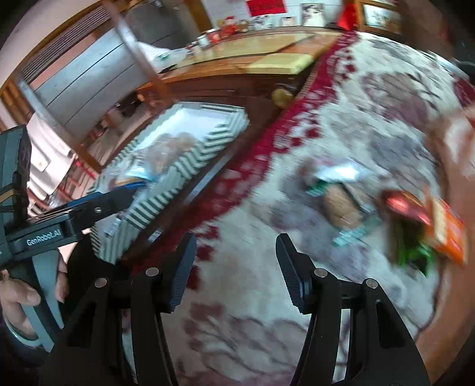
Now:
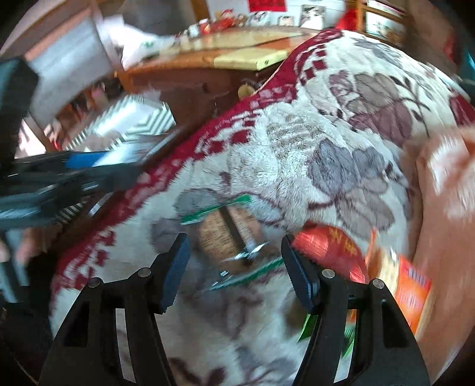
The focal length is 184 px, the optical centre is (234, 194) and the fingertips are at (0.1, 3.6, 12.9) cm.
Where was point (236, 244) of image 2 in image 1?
[353, 205]
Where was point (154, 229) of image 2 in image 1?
[273, 211]
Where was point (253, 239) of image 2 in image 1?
[363, 202]
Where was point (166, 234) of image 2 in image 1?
[285, 213]
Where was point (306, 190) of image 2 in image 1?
[374, 169]
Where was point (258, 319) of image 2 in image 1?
[373, 259]
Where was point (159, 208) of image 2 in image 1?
[267, 194]
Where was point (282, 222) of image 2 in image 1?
[367, 191]
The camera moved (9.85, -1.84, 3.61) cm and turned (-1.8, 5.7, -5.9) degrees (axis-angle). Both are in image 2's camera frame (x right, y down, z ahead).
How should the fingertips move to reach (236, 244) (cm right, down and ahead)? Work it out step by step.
Match in image 1: (353, 205)
Lens distortion: too large to triangulate
Depth ≈ 12.8 cm
Right of the camera = (x − centre x) × depth / focal length = (236 − 234) × 12.8 / 184 = 0.1 cm
Down from the camera = (y − centre y) × depth / focal length = (244 − 194) × 12.8 / 184 = 3.5 cm
From the fingertips = (right, down, depth) − fingertips = (0.1, 3.5, 12.8) − (0.1, 3.6, 12.9) = (0.0, -0.1, -0.1) cm
Between the fingers? yes
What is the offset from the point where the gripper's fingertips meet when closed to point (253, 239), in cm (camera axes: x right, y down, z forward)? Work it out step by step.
Match in image 1: (363, 202)
Lens distortion: too large to triangulate
Depth ≈ 13.0 cm
Right of the camera = (x − centre x) × depth / focal length = (253 − 234) × 13.0 / 184 = 1.3 cm
Down from the camera = (y − centre y) × depth / focal length = (239 − 194) × 13.0 / 184 = 3.2 cm
From the fingertips = (right, down, depth) − fingertips = (1.3, 3.2, 13.0) − (0.1, 3.6, 12.9) = (1.2, -0.4, 0.1) cm
Between the fingers? yes
